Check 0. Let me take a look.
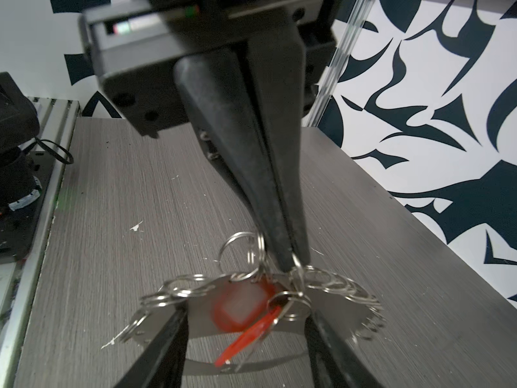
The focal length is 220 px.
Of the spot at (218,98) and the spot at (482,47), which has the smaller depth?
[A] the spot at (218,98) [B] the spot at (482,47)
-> A
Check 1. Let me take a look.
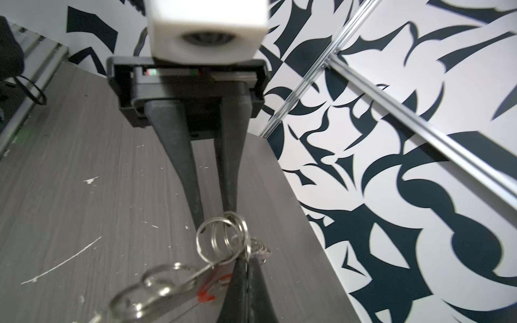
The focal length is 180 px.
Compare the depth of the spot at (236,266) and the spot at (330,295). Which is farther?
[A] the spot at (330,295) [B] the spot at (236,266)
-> A
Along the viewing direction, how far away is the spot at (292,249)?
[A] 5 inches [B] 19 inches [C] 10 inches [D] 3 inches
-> B
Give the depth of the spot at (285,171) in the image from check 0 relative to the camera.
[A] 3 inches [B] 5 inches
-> A
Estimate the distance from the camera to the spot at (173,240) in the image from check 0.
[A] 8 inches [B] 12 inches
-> B
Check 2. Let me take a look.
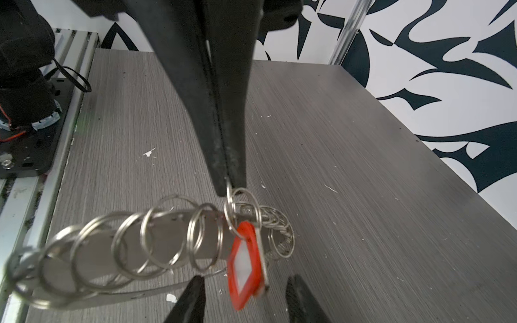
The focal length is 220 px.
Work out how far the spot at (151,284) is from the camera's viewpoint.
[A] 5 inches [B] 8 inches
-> B
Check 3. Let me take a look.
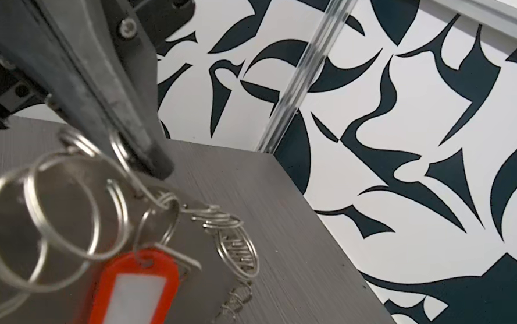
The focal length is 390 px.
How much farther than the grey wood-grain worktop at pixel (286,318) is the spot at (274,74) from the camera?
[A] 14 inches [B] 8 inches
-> A
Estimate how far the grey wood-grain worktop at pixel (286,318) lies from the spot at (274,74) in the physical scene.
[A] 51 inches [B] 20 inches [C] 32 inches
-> B
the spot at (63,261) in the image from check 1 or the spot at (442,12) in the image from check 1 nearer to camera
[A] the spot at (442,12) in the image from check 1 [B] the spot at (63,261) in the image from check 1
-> B
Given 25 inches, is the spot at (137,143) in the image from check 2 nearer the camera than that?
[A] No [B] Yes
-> B
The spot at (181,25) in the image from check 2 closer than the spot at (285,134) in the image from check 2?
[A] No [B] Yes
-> B
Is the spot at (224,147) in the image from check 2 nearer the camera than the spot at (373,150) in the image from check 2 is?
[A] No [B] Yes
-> B
